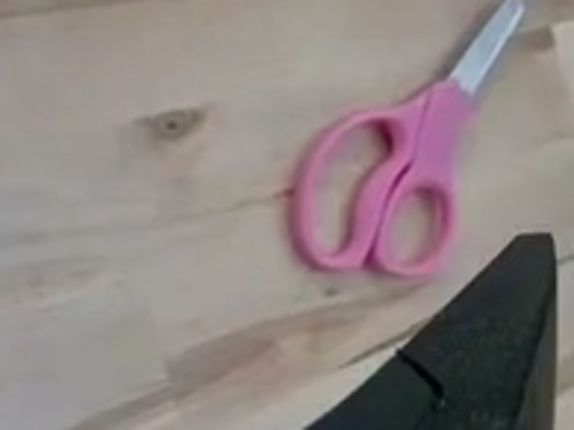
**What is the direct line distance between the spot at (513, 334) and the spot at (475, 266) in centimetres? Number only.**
25.2

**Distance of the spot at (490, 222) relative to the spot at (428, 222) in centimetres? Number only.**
2.7

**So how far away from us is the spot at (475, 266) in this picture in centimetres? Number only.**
32.6

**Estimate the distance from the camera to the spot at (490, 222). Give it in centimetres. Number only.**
33.0

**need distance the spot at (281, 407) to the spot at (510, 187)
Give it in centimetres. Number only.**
11.2

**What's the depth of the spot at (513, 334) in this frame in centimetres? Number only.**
7.8

